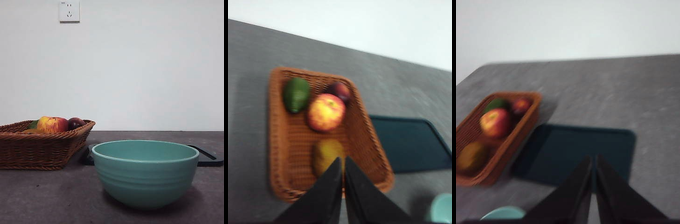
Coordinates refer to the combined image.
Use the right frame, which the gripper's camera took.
At what distance from the camera does the tray at (579, 151) appear?

481 mm.

Measure the sideways offset of the tray at (579, 151) from the jaws.

29 mm left.

